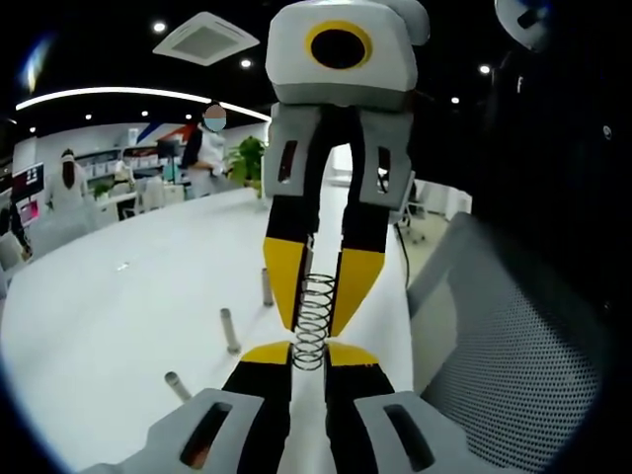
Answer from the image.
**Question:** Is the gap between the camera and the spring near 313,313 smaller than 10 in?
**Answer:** yes

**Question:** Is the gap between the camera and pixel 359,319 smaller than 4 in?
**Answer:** no

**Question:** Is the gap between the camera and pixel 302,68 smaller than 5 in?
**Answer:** yes

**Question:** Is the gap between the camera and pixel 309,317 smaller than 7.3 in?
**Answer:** yes

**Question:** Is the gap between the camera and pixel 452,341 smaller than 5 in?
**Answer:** no

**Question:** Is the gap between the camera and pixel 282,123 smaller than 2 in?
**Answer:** no

